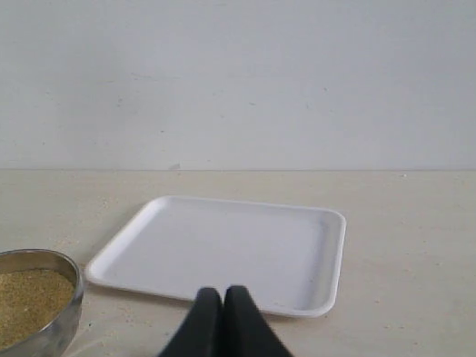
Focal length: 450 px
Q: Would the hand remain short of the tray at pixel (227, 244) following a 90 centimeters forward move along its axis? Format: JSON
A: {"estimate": false}
